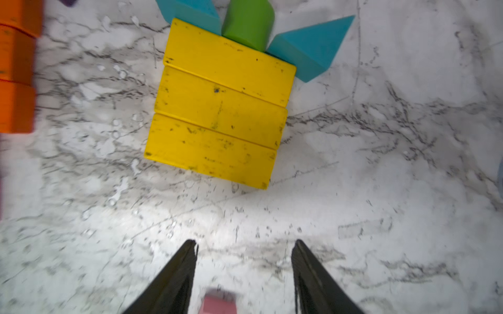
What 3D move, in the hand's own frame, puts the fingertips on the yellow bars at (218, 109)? 20 millimetres left, then 59 millimetres up, then 60 millimetres forward.
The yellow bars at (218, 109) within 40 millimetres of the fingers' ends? No.
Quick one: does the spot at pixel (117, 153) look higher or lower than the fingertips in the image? Higher.
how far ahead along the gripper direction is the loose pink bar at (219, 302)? Approximately 17 millimetres.
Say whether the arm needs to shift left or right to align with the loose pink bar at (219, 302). Left.
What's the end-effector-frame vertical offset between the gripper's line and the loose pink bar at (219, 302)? 82 millimetres down.
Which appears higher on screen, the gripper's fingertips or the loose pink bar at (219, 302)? The gripper's fingertips.
